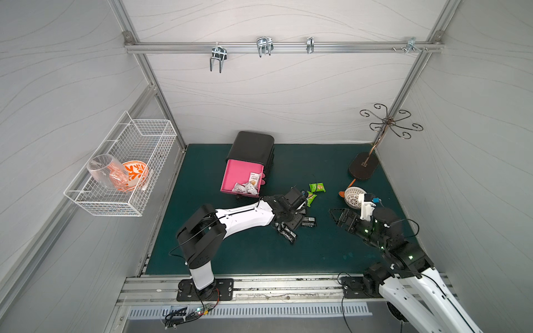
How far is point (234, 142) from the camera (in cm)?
103.4
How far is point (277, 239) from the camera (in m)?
0.88
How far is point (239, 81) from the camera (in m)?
0.97
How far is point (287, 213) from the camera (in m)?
0.69
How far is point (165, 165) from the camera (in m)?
0.74
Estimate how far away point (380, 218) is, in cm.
54.9
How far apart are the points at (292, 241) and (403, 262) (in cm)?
43.2
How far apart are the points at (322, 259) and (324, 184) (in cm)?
36.7
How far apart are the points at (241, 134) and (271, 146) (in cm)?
18.0
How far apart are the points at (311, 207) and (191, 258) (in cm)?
63.9
